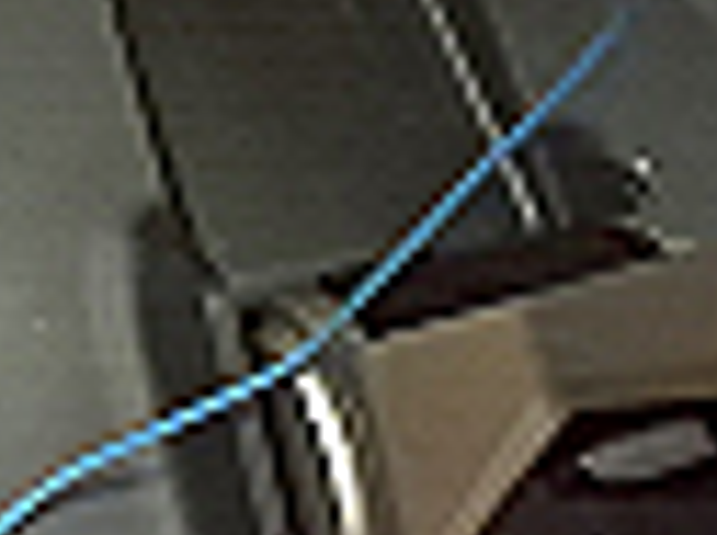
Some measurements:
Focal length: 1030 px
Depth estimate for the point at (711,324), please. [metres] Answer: The camera is 0.221 m from the point at (711,324).
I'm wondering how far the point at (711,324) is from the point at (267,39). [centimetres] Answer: Roughly 33.3 cm.
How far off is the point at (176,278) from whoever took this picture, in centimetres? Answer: Roughly 39.5 cm from the viewpoint.
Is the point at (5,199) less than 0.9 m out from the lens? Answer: Yes.
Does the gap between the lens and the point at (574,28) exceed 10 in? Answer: Yes.
